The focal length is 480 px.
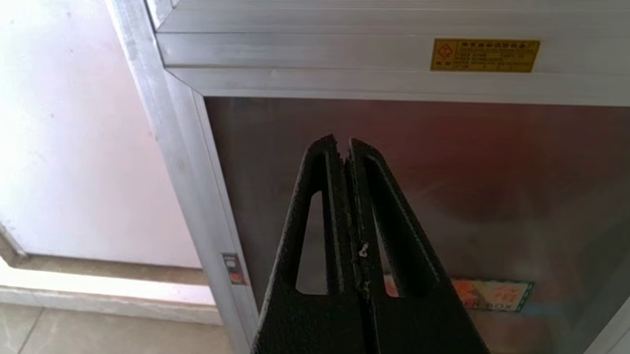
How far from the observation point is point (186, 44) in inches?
17.45

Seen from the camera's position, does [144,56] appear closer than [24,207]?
Yes

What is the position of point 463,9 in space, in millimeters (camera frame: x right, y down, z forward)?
(120, -137, 390)

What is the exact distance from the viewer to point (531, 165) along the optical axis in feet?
1.631

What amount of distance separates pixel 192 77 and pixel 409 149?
0.232m

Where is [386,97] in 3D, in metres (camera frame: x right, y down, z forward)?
(0.066, -0.075, 0.450)

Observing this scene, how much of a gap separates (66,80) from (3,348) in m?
0.845

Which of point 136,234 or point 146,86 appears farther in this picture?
point 136,234

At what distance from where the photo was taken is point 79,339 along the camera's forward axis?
122.9cm

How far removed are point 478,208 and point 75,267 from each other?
100.1 centimetres

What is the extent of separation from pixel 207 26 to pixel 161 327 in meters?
1.026

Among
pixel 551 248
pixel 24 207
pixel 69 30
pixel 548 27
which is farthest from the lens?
pixel 24 207

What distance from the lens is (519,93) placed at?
428mm

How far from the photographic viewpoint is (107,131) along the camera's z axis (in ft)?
2.752

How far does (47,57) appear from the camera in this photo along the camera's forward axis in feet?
2.424

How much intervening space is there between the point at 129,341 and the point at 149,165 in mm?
580

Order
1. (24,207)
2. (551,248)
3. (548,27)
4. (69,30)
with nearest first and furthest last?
(548,27), (551,248), (69,30), (24,207)

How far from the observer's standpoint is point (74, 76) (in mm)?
759

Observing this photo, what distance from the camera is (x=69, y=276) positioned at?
116.6 centimetres

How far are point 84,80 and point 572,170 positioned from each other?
2.313 feet

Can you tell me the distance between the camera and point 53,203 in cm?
101.3

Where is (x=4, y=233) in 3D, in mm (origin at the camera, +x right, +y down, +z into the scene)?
(-743, 134, 1124)
